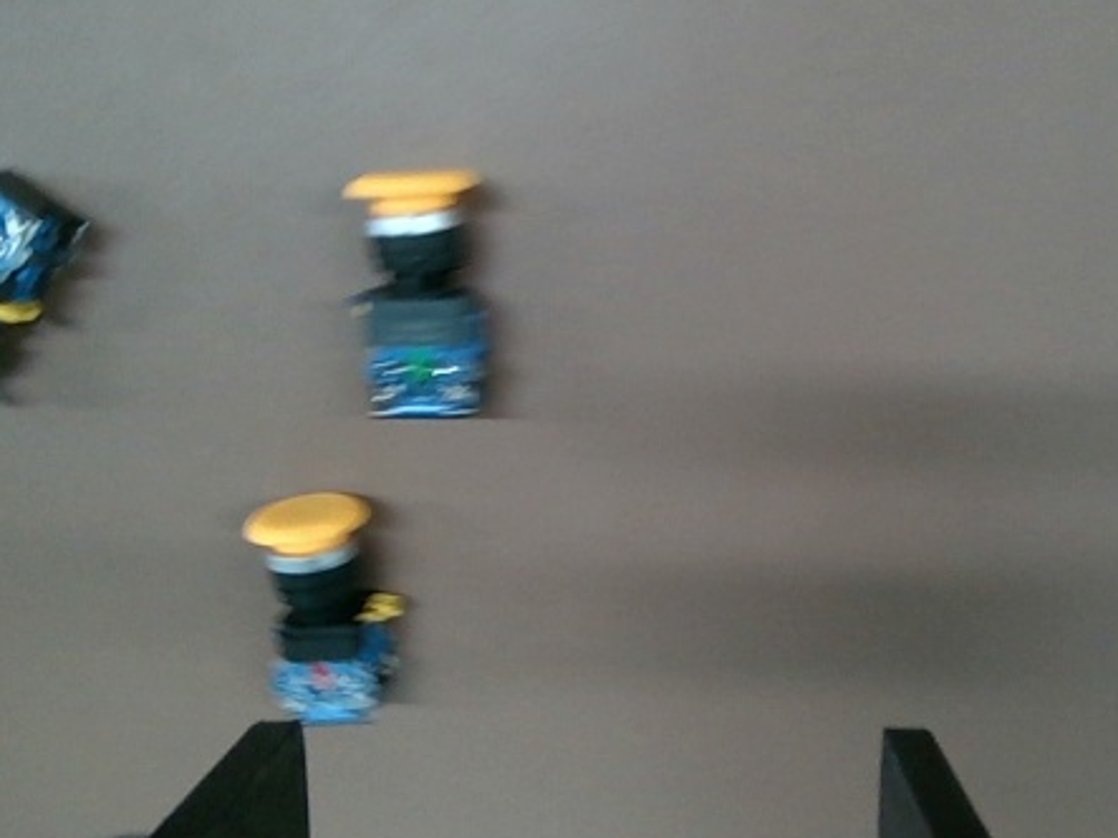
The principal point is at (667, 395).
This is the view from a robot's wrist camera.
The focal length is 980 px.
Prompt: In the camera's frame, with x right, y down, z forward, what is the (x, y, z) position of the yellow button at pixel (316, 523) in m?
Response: (-0.122, 0.045, 0.338)

